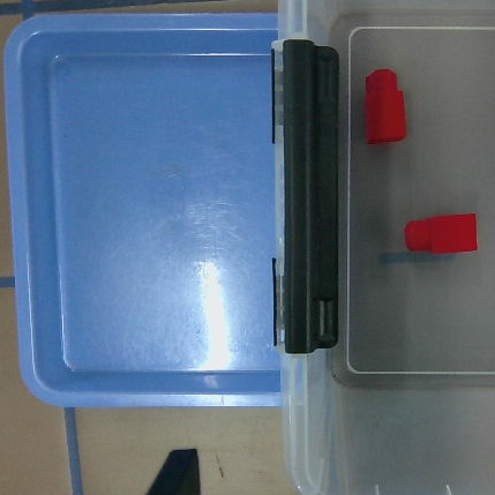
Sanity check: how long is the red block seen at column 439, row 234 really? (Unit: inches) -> 2.3
